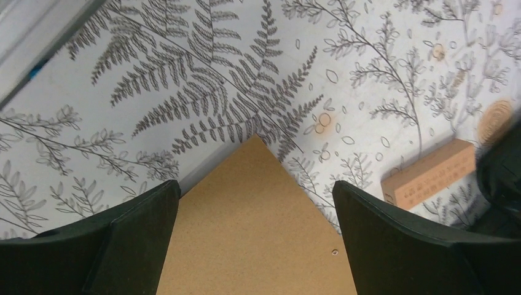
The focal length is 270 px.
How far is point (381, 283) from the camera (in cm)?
9.3
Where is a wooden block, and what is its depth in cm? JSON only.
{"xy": [447, 164], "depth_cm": 19.4}
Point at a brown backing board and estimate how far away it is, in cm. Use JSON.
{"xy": [254, 242], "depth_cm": 17.6}
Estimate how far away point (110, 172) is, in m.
0.138
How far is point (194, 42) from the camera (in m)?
0.132
